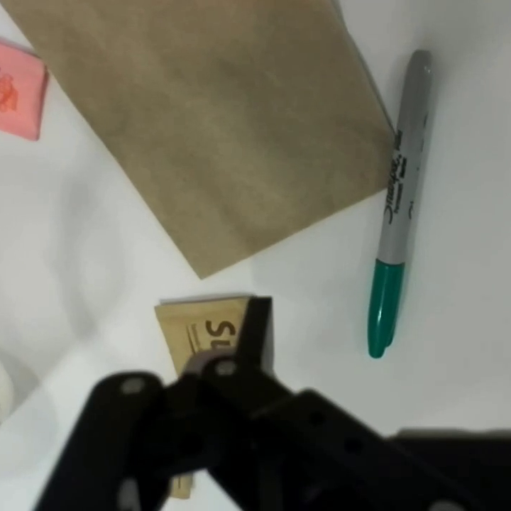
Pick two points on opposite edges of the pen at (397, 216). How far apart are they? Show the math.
Real size ≈ 13.5 cm
Edge pixels: (376, 358), (423, 50)
Apparent size = √((423 - 376)² + (358 - 50)²) = 312 px
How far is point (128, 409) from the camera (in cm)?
10.0
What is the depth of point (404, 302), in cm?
24.4
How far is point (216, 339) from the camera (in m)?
0.246
